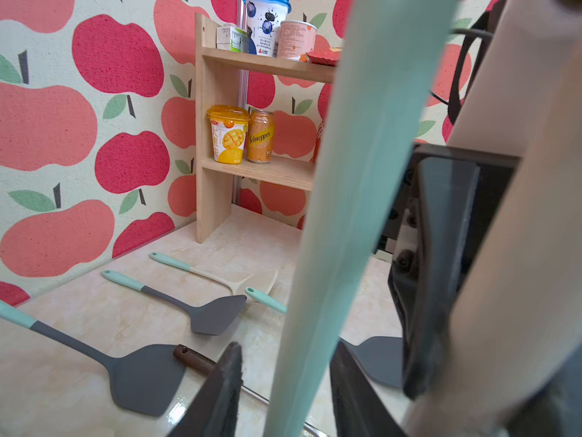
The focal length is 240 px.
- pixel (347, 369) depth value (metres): 0.076
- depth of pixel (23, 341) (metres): 0.362
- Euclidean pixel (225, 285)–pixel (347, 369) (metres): 0.494
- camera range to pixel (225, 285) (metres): 0.533
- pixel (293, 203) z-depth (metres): 0.864
